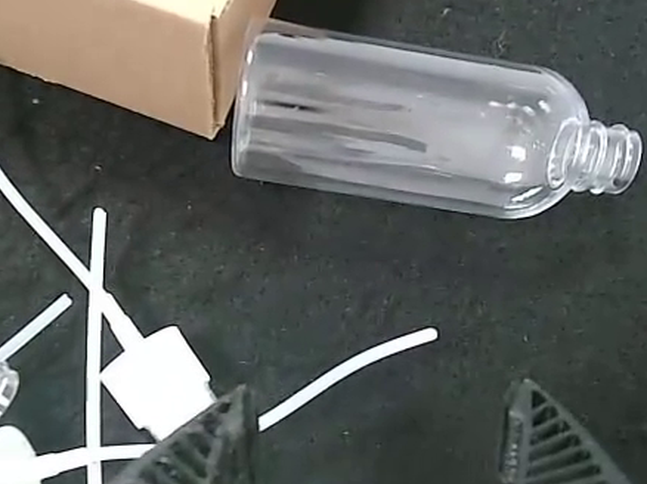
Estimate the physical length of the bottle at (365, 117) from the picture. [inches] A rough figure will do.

The estimate for the length of the bottle at (365, 117) is 4 inches.

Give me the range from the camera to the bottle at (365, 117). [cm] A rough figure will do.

Relative to the camera, the bottle at (365, 117) sits at a depth of 17 centimetres.

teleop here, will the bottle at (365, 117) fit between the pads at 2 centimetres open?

No

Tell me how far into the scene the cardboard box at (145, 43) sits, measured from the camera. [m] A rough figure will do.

The cardboard box at (145, 43) is at a depth of 0.17 metres.

